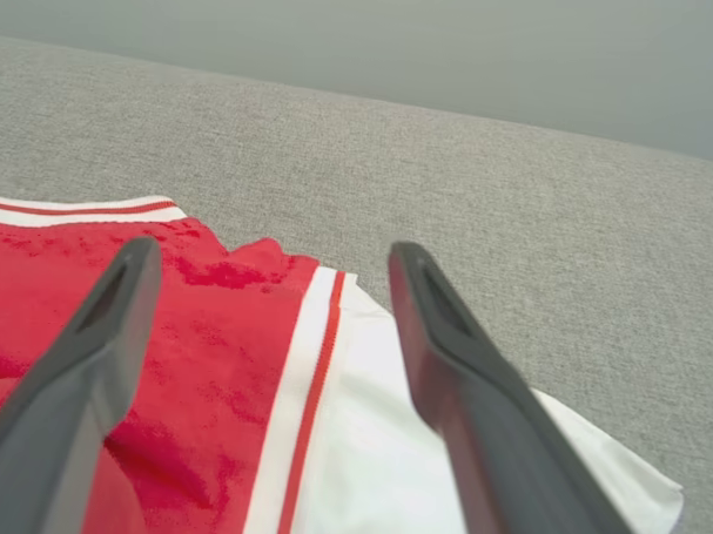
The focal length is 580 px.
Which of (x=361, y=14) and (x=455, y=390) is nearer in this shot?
(x=455, y=390)

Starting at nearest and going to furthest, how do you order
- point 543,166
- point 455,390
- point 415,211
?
point 455,390
point 415,211
point 543,166

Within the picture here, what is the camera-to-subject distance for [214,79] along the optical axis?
0.352m

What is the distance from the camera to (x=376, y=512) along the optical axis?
171 mm

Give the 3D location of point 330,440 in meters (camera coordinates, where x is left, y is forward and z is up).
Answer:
(0.008, 0.180, -0.051)

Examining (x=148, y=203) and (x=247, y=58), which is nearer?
(x=148, y=203)

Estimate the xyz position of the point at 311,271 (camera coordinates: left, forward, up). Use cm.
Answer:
(1.7, 22.3, -0.2)

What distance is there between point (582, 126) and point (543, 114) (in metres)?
0.038

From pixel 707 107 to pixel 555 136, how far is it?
26.9cm

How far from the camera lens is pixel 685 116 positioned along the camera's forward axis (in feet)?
1.857

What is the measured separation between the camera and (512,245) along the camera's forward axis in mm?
276

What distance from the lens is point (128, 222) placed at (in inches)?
8.63

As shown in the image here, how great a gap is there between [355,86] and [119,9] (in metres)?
0.248

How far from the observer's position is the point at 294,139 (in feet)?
0.991

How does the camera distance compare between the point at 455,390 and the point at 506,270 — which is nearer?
the point at 455,390

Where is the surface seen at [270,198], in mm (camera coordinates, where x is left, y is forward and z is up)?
(39, 260, 31)

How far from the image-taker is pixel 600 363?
0.239 meters

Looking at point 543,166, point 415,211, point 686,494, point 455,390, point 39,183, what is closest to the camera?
point 455,390

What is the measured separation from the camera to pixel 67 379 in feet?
0.239

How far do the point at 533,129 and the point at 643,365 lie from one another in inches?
7.33

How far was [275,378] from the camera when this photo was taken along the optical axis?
18.5cm

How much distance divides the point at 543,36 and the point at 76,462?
21.30 inches

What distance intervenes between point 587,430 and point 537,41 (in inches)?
16.01
